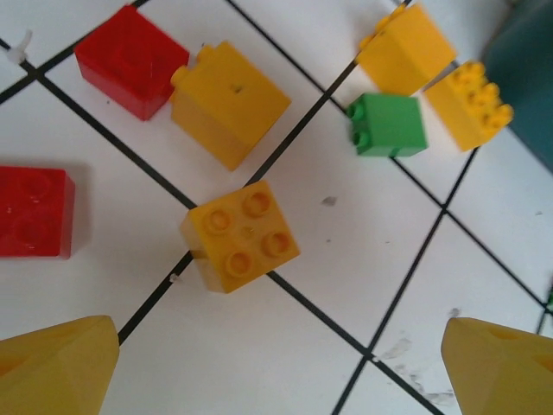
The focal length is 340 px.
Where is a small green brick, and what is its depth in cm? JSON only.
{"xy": [386, 121], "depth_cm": 18.6}
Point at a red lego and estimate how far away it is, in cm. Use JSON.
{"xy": [127, 58], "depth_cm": 13.8}
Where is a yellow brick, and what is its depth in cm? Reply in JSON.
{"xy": [238, 238], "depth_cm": 12.0}
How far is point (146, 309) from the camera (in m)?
0.14
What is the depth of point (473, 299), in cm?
20.2
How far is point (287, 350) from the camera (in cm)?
15.8
